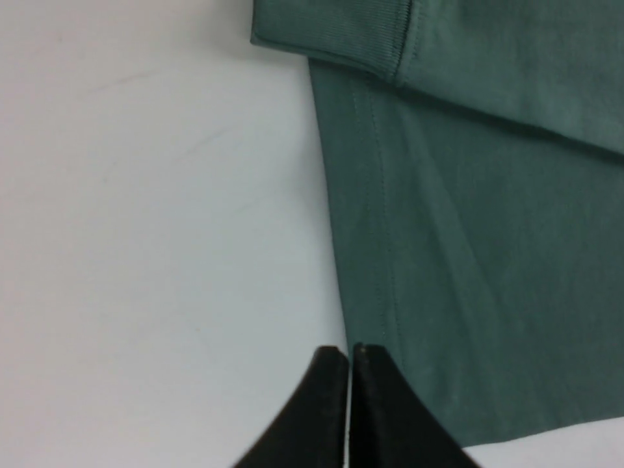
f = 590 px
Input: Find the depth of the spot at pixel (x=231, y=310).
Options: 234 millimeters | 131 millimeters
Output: 234 millimeters
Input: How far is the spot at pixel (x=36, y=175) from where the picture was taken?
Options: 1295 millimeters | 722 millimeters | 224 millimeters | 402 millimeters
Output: 224 millimeters
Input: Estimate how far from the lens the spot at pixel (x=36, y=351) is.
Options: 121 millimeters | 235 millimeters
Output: 235 millimeters
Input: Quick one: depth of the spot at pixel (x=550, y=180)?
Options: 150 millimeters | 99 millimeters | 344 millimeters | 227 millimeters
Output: 227 millimeters
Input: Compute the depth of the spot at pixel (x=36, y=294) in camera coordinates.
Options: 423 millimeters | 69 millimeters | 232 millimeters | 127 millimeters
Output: 232 millimeters
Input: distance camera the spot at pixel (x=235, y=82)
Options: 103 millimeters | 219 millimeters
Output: 219 millimeters
